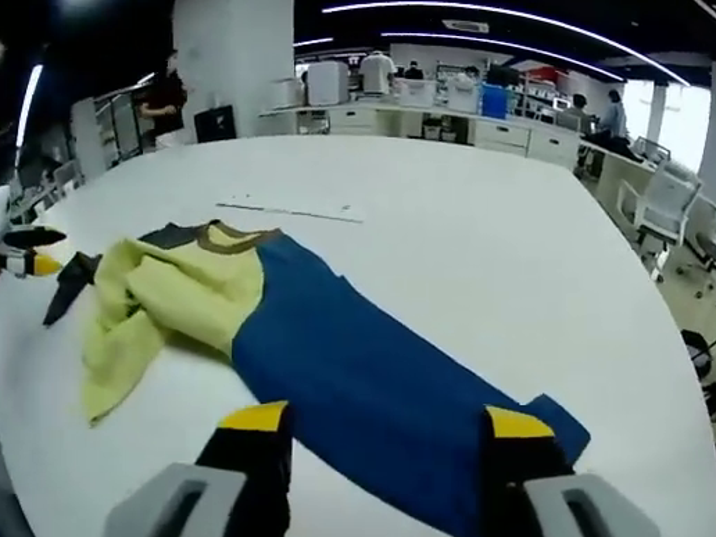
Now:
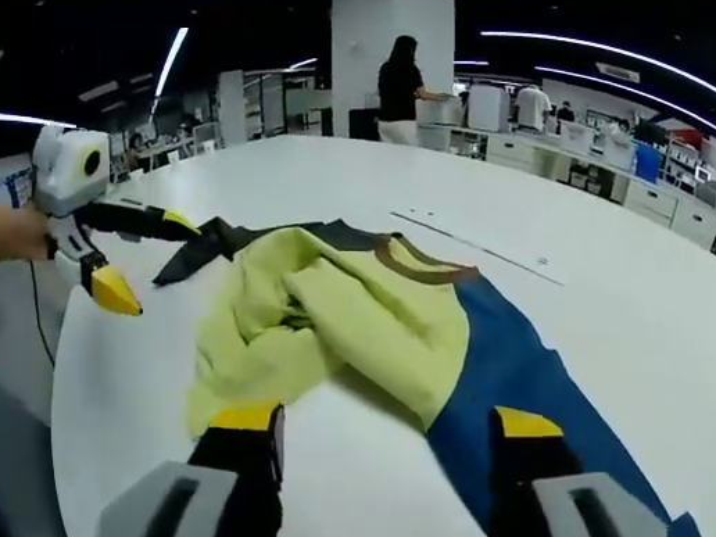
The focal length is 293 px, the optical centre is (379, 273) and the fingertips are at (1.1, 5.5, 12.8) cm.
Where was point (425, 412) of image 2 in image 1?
[224, 346]
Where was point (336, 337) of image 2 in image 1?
[157, 310]
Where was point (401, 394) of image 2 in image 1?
[207, 338]
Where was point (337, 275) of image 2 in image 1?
[155, 264]
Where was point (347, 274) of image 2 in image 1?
[162, 261]
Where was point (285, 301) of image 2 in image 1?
[124, 296]
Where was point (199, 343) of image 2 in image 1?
[82, 353]
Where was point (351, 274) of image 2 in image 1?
[165, 260]
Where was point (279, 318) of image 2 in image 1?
[125, 312]
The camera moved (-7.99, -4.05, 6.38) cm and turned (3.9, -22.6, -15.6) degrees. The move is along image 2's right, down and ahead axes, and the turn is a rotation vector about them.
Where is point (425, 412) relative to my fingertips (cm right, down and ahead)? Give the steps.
In image 1: (224, 346)
Lens distortion: too large to triangulate
Estimated depth ≈ 17.9 cm
Right of the camera ≈ 3.0 cm
Down from the camera ≈ 9.4 cm
Offset = (right, down, depth) - fingertips = (3.0, 9.4, 17.9) - (1.1, 5.5, 12.8) = (1.9, 3.9, 5.1) cm
If I closed now, would that point be between the fingertips? no
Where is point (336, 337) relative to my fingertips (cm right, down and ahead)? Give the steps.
In image 1: (157, 310)
Lens distortion: too large to triangulate
Estimated depth ≈ 20.6 cm
Right of the camera ≈ -3.1 cm
Down from the camera ≈ 4.7 cm
Offset = (right, down, depth) - fingertips = (-3.1, 4.7, 20.6) - (1.1, 5.5, 12.8) = (-4.2, -0.8, 7.8) cm
If I closed now, would that point be between the fingertips? no
